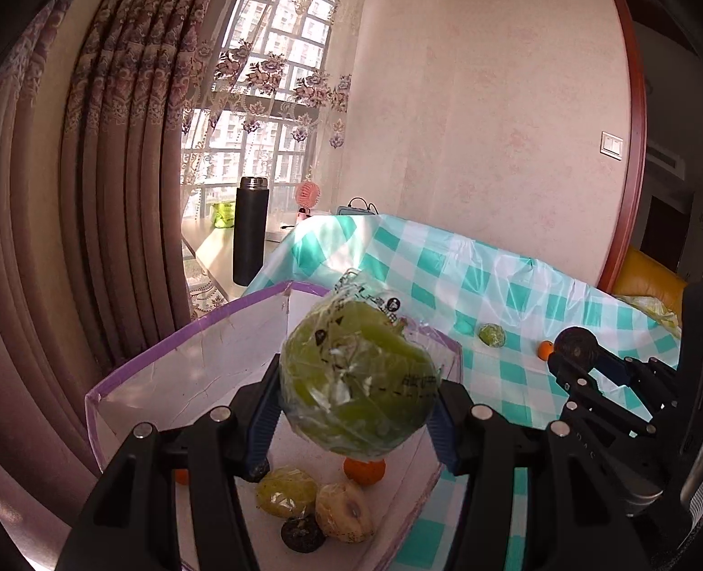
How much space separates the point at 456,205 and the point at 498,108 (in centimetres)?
46.6

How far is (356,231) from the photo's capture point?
518 mm

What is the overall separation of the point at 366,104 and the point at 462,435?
1.242m

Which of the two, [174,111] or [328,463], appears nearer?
[328,463]

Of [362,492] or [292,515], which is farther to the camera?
[362,492]

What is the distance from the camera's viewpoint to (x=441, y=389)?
0.291ft

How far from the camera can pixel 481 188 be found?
0.986 metres

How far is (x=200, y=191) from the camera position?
3.471ft

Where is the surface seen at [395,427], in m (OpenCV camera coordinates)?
(0.014, 0.045, 0.080)

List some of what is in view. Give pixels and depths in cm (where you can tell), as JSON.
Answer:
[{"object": "small pink fan", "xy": [307, 197], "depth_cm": 87.9}, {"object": "open purple-edged box", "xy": [191, 350], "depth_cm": 25.8}, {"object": "dark flask", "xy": [249, 230], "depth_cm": 50.3}, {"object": "small dark fruit", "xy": [303, 533]}]

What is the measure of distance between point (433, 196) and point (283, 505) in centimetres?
120.7

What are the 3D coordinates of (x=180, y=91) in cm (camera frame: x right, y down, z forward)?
(-43.8, -49.9, 48.2)

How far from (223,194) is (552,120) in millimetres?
1404

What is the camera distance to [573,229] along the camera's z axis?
2.466 ft

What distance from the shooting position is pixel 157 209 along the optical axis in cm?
59.1

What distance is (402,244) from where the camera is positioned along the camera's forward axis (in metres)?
0.631

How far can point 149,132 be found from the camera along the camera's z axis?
1.552 ft

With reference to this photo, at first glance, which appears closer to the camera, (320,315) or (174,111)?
(320,315)
